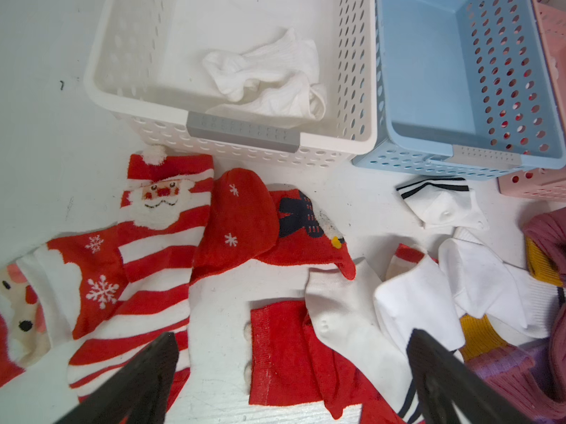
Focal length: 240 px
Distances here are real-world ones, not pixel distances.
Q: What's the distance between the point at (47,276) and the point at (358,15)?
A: 349 mm
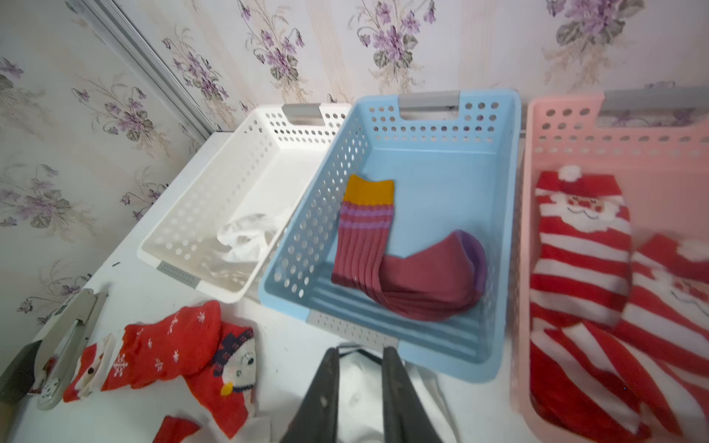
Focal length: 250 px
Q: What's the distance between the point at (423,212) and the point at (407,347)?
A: 190 mm
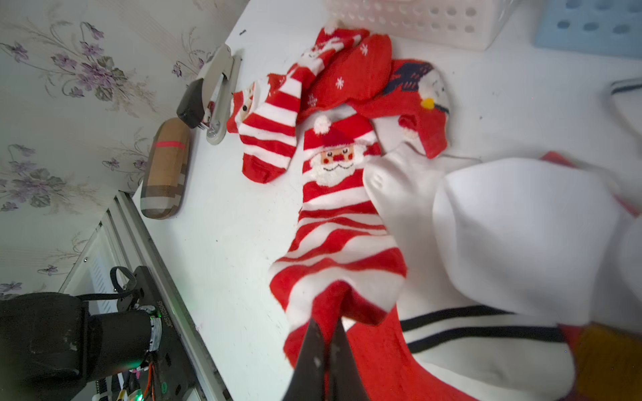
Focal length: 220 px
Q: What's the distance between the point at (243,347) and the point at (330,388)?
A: 212 mm
